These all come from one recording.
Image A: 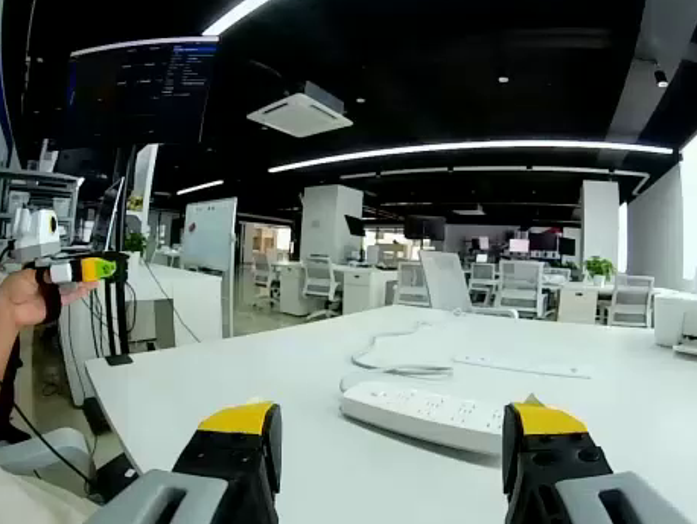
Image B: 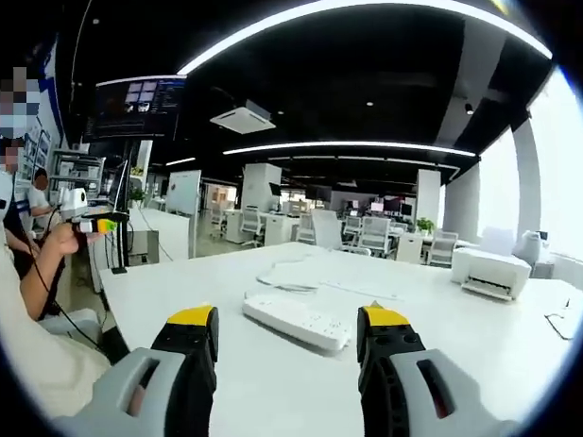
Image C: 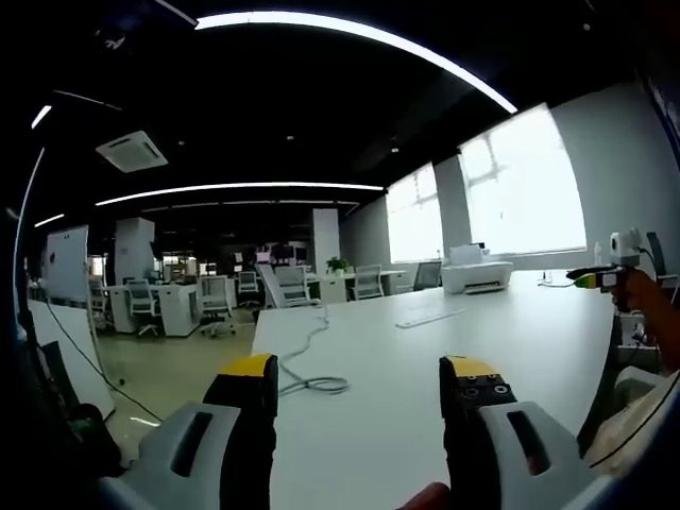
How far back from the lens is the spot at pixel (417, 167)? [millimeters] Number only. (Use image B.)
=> 4753
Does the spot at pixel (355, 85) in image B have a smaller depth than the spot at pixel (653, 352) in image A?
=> nope
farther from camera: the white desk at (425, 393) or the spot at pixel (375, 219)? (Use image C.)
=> spot at pixel (375, 219)
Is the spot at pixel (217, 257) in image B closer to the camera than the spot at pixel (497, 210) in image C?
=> yep
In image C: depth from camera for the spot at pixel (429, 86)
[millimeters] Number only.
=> 1905
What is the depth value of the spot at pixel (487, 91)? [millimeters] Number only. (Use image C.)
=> 1547
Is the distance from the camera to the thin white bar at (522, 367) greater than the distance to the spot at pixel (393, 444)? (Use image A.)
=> yep
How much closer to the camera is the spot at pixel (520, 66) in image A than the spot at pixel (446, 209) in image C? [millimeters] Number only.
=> 1152
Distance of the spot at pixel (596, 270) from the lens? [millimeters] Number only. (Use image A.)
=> 2702
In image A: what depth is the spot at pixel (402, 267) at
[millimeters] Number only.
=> 3601
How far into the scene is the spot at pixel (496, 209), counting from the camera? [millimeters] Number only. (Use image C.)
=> 2595
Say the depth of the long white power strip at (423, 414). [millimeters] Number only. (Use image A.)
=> 318
